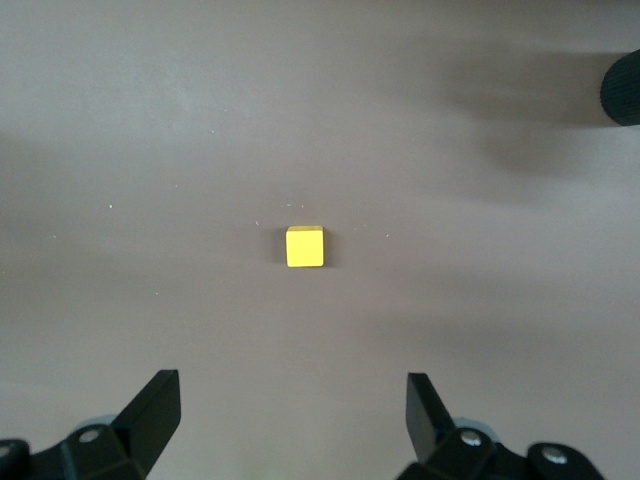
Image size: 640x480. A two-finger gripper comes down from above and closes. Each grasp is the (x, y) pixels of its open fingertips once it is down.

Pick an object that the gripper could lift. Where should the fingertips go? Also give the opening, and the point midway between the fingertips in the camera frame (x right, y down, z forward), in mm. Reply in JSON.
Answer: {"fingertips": [[282, 244], [330, 244]], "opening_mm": 68, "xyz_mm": [-23, 4, 548]}

